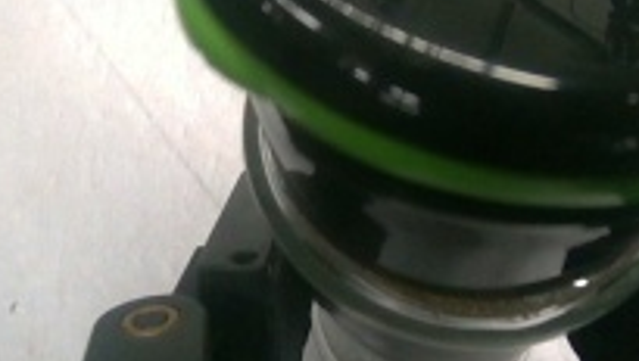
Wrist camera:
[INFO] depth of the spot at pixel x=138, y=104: 16.2 centimetres
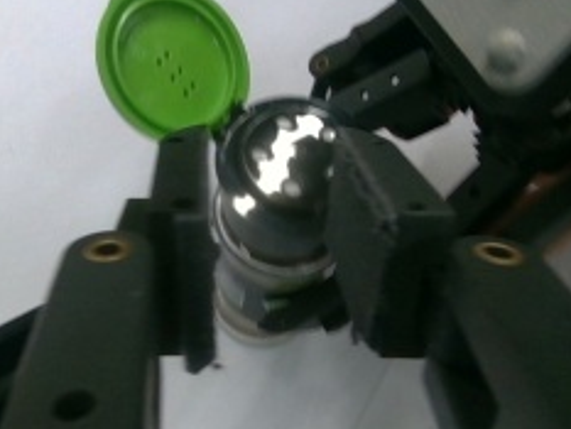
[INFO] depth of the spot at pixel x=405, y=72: 16.2 centimetres
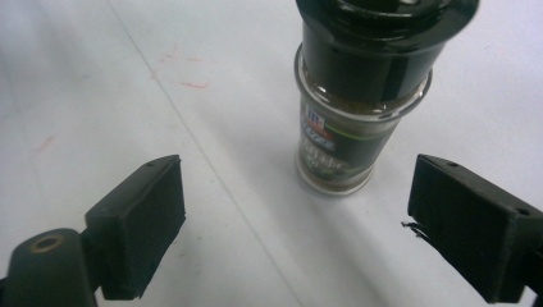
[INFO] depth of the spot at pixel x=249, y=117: 17.5 centimetres
